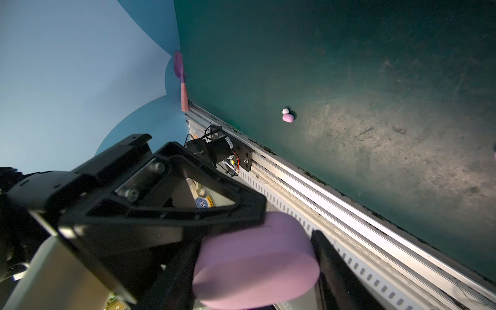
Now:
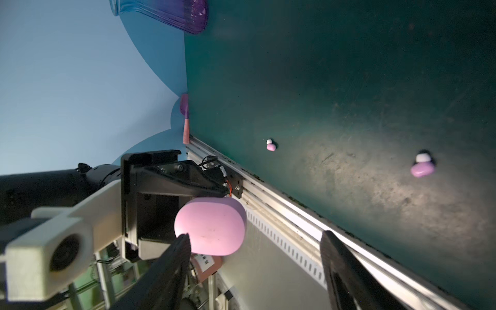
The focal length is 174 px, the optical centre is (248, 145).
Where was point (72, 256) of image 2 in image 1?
moved
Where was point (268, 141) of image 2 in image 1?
[284, 110]
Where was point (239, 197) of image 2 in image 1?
[248, 170]
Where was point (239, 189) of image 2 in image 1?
[248, 162]
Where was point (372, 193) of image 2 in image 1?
[422, 177]
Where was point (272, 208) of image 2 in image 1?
[286, 183]
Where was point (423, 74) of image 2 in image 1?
out of view
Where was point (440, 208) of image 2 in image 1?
out of view
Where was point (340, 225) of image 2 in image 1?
[368, 206]
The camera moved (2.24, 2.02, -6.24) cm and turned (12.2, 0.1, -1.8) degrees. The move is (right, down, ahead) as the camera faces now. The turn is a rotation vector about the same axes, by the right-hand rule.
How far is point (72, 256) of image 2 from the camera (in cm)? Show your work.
Same point in image 1: it moved, so can't triangulate
Estimated depth ≈ 10.6 cm
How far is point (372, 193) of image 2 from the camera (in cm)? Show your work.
Same point in image 1: (422, 177)
Lens distortion: small
With the camera's turn undone = (422, 177) rotated by (-12.2, -0.1, 1.8) degrees = (432, 223)
Disparity in x = 432 - 372 = 60 px
Pixels from centre = 432 - 248 = 184 px
Depth = (focal length × move right - pixels from centre × move ahead) / disparity = (174 × 2.24 - 184 × (-6.24)) / 60 = (389.76 - (-1148.16)) / 60 = 1537.92 / 60 = 25.6 cm
